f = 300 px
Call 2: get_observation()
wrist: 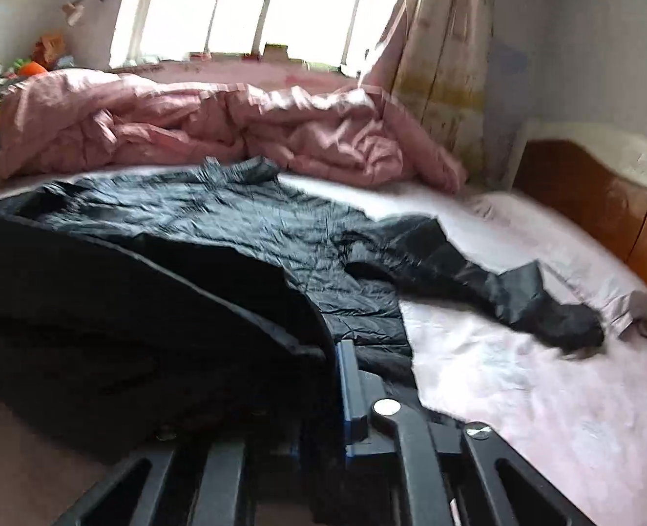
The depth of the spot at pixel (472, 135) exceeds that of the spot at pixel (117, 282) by 99.3 cm.
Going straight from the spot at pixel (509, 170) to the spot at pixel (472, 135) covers 40.2 cm.
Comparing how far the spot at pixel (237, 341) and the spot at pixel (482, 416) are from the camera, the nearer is the spot at pixel (237, 341).
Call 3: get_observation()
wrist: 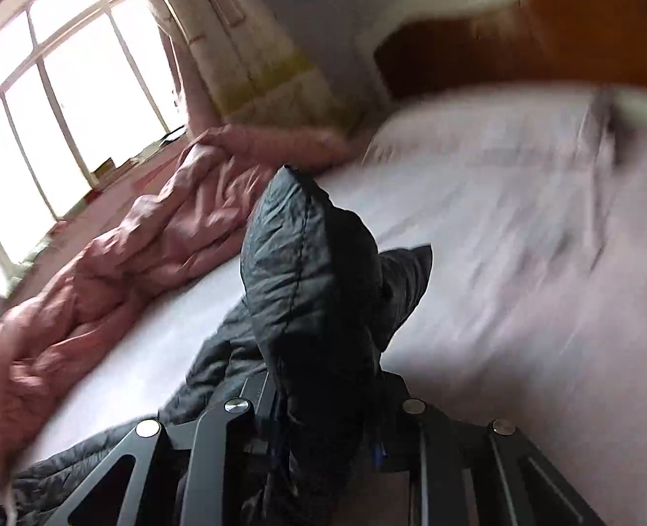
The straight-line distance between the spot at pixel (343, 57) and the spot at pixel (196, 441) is 152.5 cm.
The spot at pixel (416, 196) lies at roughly 49.4 cm from the camera.
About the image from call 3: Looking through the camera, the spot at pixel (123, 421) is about 31.8 cm away.
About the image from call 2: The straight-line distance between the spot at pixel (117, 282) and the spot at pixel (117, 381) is 3.8 cm.
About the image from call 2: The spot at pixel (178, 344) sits 8.3 cm from the camera.
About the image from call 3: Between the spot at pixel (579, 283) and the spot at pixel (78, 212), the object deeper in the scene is the spot at pixel (78, 212).
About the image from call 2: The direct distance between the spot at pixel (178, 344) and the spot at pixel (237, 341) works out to 1.9 cm.
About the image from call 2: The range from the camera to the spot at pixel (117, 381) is 8.2 cm.
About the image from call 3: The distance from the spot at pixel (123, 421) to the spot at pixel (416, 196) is 59.5 cm.
